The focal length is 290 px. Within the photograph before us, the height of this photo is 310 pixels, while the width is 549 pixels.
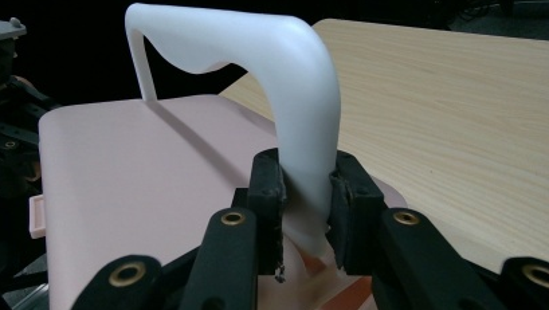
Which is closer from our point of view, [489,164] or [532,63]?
[489,164]

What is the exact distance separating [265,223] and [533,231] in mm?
295

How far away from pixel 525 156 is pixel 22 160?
457 millimetres

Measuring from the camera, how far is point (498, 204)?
0.907 feet

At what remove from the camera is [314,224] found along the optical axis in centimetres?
9.1

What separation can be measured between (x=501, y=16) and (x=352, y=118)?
1.642 m

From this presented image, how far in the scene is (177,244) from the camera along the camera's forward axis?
0.093 meters

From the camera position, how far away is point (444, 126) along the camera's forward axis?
36.0 cm

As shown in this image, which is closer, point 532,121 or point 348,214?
point 348,214

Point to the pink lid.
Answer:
(146, 188)

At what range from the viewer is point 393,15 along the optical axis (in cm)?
147.1

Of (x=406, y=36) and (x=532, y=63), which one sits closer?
(x=532, y=63)

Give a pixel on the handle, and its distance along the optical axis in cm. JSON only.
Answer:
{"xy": [287, 94], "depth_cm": 7.6}

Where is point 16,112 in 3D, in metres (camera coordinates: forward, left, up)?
(0.229, 0.203, 0.034)

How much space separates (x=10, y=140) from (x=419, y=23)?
1.738 metres

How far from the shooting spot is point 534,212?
261 millimetres

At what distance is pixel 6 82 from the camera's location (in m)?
0.232

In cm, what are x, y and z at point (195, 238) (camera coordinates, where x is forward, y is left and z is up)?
(9.5, 2.6, -2.7)

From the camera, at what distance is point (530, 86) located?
1.172 feet
